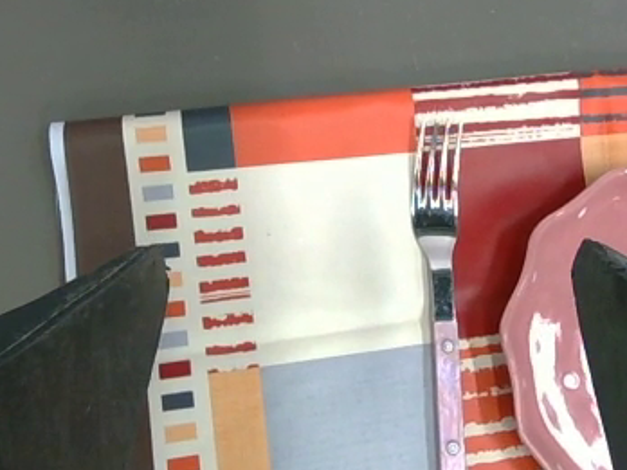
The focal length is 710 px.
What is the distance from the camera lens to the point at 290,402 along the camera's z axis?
0.338 meters

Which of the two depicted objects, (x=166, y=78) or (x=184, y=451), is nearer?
(x=184, y=451)

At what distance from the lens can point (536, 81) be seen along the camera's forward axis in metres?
0.362

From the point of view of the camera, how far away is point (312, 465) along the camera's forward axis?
335 mm

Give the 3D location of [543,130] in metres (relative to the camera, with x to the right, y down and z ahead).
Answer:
(0.123, -0.056, 0.365)

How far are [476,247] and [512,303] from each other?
0.037m

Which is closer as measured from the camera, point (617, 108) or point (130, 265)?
point (130, 265)

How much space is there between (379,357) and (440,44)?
0.565 ft

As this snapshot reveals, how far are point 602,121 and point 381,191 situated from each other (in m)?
0.129

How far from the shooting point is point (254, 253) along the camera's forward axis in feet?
1.140

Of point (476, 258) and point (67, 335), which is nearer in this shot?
point (67, 335)

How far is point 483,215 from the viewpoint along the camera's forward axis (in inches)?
14.21

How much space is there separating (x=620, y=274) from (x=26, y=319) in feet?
0.317

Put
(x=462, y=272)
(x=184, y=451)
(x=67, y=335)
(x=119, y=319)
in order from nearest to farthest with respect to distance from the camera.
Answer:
(x=67, y=335), (x=119, y=319), (x=184, y=451), (x=462, y=272)

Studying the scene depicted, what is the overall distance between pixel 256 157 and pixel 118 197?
68 mm

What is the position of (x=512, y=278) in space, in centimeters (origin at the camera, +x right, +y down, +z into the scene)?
(10.2, 2.2, 35.7)

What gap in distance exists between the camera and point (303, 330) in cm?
34.4

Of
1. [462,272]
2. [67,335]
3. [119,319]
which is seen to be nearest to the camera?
[67,335]

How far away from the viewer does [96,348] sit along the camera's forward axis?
4.69 inches

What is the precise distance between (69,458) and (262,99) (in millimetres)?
274

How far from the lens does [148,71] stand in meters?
0.361

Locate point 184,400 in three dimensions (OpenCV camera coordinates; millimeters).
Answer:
(-58, 75, 335)

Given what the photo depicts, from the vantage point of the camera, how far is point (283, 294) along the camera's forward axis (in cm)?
34.6
